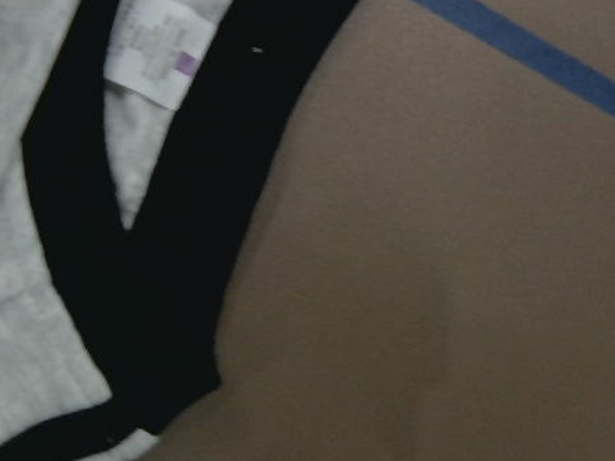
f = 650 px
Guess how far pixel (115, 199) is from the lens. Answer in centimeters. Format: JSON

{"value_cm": 16.1}

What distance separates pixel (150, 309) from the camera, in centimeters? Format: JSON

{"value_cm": 16.2}

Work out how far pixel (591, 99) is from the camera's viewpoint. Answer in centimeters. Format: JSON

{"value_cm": 20.5}

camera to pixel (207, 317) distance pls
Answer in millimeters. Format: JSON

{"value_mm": 168}

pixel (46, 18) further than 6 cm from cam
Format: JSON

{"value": true}

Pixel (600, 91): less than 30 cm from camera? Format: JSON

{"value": true}

